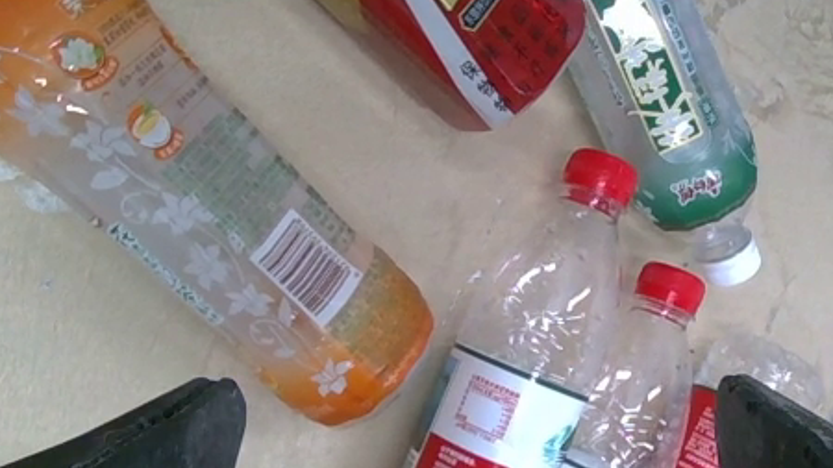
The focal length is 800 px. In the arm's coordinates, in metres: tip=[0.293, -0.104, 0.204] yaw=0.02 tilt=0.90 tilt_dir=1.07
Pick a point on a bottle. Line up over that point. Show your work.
Bottle: at (54, 63)
Going straight down, the gripper lands at: (274, 301)
Gap right in the picture: about -0.060 m
Gap up in the picture: about 0.071 m
Picture right, in the arm's axes = (cos(yaw), sin(yaw)) = (cos(0.02), sin(0.02)) = (1.000, 0.020)
Picture up, in the arm's axes = (-sin(yaw), cos(yaw)) = (-0.020, 1.000)
Move = gap right * picture right + gap up * picture up = -0.060 * (1.000, 0.020) + 0.071 * (-0.020, 1.000) = (-0.061, 0.070) m
Goal = tip + move = (0.293, -0.104) + (-0.061, 0.070) = (0.232, -0.034) m
Distance to move = sqrt((-0.061)^2 + 0.070^2) = 0.093 m
Lined up before the move (within 0.02 m)? 0.093 >= 0.02, so no
